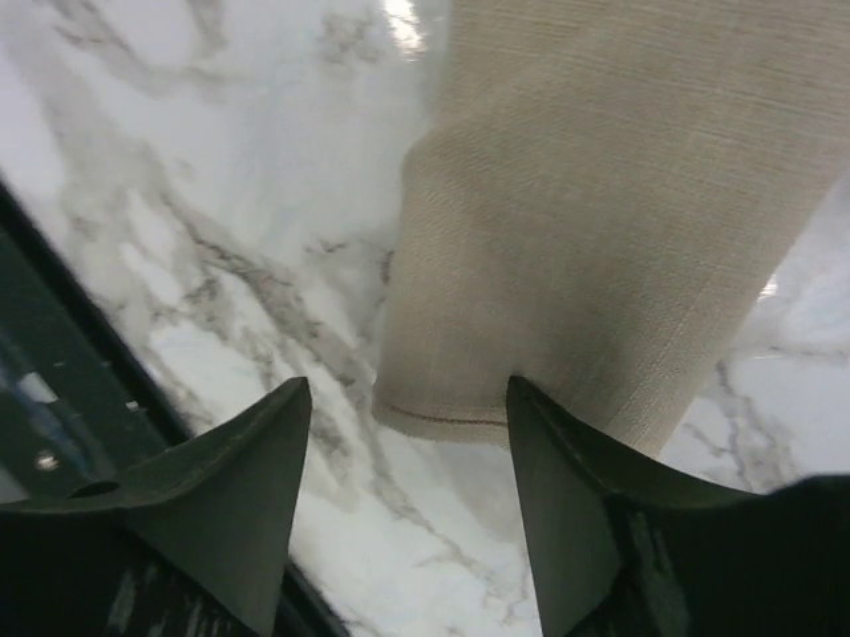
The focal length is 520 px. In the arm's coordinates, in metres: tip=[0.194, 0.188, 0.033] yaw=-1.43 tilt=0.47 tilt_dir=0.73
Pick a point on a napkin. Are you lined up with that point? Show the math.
Napkin: pixel (598, 212)
Going straight down, the gripper lands at: (422, 361)
Error right in the picture ≈ 0.045 m
Error up in the picture ≈ 0.049 m
Picture right, in the arm's axes = (cos(yaw), sin(yaw)) = (cos(-1.43), sin(-1.43)) = (0.140, -0.990)
Picture up, in the arm's axes = (-sin(yaw), cos(yaw)) = (0.990, 0.140)
Move = error right × picture right + error up × picture up = 0.045 × (0.140, -0.990) + 0.049 × (0.990, 0.140) = (0.055, -0.038) m
Goal = tip + move = (0.194, 0.188) + (0.055, -0.038) = (0.249, 0.150) m
Length of the move = √(0.055² + (-0.038)²) = 0.067 m
Lined up (within 0.02 m)? 0.067 ≥ 0.02, so no
